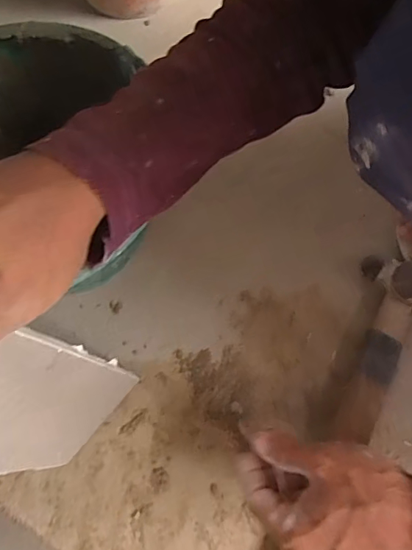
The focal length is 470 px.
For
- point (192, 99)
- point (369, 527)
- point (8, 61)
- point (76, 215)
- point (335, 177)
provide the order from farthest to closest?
point (335, 177), point (8, 61), point (369, 527), point (192, 99), point (76, 215)

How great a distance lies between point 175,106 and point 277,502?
269mm

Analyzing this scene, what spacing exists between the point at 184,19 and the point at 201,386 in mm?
524

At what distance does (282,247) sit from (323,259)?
48 millimetres

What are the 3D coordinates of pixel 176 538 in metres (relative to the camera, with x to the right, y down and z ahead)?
(-0.022, 0.223, 0.458)

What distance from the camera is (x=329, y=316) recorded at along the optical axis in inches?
19.64

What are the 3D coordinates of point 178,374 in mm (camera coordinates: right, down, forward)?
(-25, 94, 498)

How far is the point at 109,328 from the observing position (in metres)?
0.514

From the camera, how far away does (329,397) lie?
1.561 feet

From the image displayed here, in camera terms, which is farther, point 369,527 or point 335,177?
point 335,177

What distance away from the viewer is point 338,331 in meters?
0.494

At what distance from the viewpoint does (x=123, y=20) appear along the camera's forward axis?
64.5cm

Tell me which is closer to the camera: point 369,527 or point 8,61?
point 369,527

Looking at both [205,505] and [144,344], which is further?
[144,344]

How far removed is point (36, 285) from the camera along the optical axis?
0.204 m

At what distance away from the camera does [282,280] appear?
521 mm

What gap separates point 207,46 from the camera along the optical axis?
10.19 inches

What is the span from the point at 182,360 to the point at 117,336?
0.236 feet

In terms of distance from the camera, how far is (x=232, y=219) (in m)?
0.551

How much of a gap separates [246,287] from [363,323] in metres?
0.129

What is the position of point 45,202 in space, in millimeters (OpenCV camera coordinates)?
(-67, -32, 200)

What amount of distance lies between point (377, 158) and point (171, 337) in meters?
0.339

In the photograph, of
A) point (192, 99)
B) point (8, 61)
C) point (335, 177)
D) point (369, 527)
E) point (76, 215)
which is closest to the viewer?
point (76, 215)
